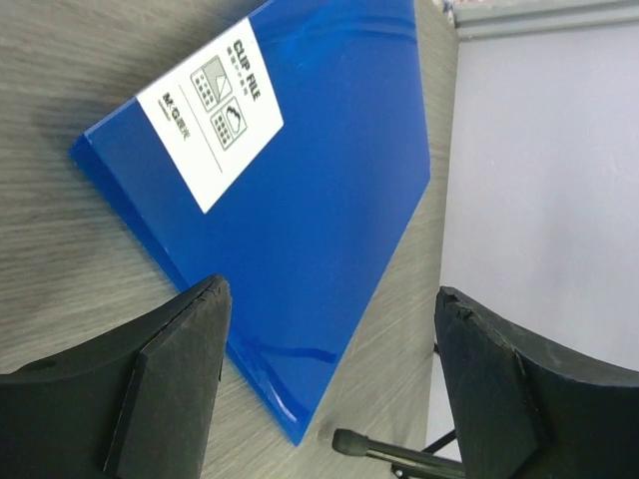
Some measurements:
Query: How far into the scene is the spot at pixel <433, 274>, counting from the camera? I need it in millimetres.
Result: 537 millimetres.
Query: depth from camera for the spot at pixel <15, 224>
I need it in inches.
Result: 5.5 inches.
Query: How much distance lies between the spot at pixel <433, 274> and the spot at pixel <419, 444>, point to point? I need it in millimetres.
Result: 231 millimetres.
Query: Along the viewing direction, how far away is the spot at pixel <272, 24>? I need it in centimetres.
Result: 20.5 centimetres.
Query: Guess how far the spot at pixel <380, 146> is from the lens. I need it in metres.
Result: 0.348 metres.
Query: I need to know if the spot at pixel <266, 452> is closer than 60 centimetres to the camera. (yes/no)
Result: Yes.
